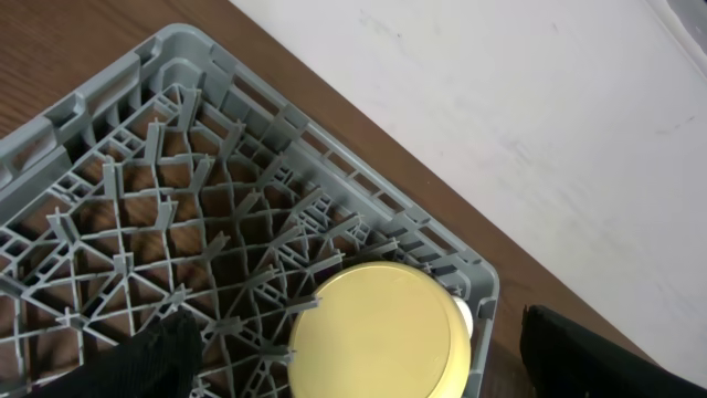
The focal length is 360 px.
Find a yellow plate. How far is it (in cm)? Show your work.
Position in the image: (376, 331)
Edges: (292, 329), (471, 329)
Span in the image = 471 − 292 = 179 px
Real span ≈ 17.8 cm
Depth = focal length × real span ÷ span in the image = 360 × 17.8 ÷ 179 = 35.8 cm
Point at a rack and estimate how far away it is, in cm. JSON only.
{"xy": [166, 254], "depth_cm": 36.3}
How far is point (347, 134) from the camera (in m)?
0.557
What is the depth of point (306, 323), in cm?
36.9
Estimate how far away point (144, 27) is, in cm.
44.4
